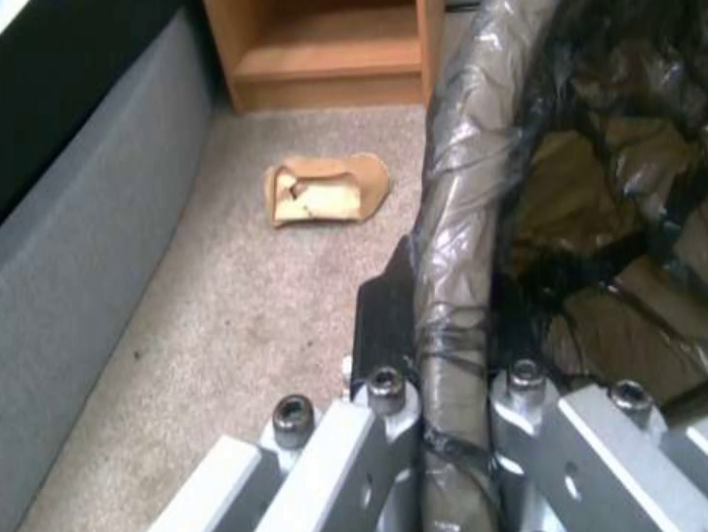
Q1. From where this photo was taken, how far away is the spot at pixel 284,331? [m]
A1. Roughly 0.669 m from the viewpoint.

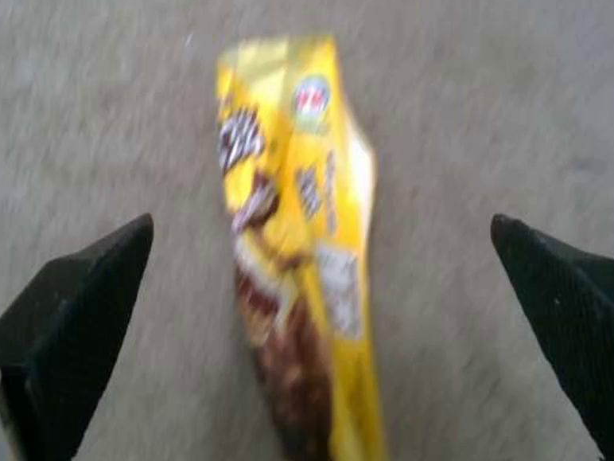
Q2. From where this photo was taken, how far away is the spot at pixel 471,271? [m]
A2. Roughly 0.192 m from the viewpoint.

